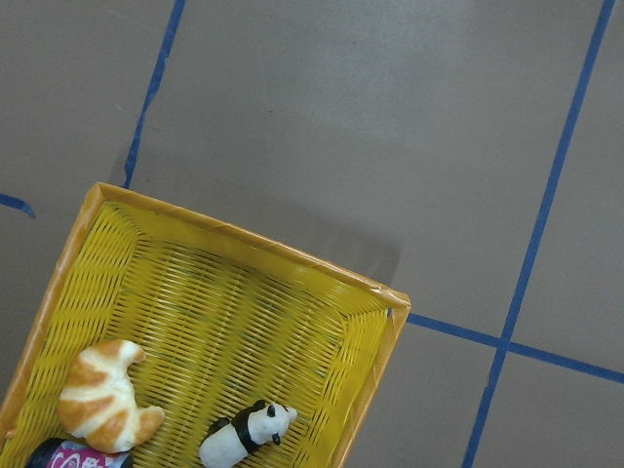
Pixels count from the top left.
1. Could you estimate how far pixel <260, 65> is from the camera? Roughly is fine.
approx. 44 cm
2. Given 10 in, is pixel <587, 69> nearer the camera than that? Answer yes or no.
no
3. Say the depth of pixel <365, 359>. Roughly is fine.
approx. 38 cm
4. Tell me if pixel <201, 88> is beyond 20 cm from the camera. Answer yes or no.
yes
